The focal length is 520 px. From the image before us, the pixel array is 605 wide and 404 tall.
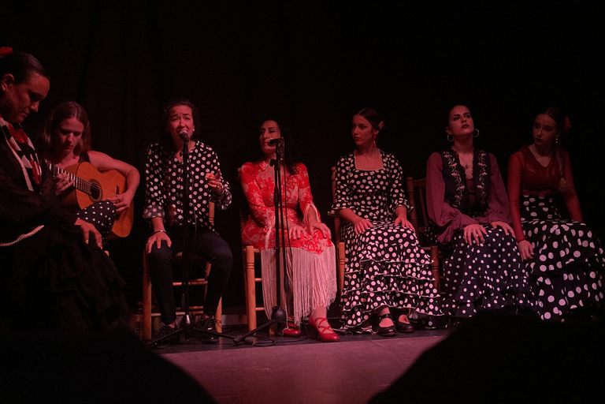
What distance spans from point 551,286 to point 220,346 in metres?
2.06

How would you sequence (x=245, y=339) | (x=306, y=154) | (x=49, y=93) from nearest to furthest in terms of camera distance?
(x=245, y=339) < (x=49, y=93) < (x=306, y=154)

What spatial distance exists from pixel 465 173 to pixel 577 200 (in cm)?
80

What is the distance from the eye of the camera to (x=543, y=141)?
11.9 feet

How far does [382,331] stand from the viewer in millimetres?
3066

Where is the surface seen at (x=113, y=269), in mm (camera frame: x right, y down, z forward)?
(-871, 311, 2398)

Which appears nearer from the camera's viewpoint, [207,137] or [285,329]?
[285,329]

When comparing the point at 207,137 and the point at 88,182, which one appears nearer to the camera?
the point at 88,182

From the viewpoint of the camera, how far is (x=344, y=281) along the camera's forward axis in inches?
134

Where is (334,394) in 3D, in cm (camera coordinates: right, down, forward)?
(11, 65, 175)

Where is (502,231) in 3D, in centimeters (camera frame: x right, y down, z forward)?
(128, 19, 332)

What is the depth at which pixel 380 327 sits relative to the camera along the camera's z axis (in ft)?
10.2

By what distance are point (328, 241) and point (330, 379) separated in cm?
148

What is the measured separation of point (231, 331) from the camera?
11.7 ft

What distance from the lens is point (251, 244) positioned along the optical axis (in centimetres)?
352

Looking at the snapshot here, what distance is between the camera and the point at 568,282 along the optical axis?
3.21m

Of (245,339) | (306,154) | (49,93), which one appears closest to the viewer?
(245,339)

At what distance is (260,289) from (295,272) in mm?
836

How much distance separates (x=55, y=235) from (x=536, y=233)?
2.84 m

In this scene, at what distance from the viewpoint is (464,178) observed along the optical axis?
11.7 ft

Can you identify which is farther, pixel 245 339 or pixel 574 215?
pixel 574 215

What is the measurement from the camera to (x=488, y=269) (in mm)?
3209

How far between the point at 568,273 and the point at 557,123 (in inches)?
41.9
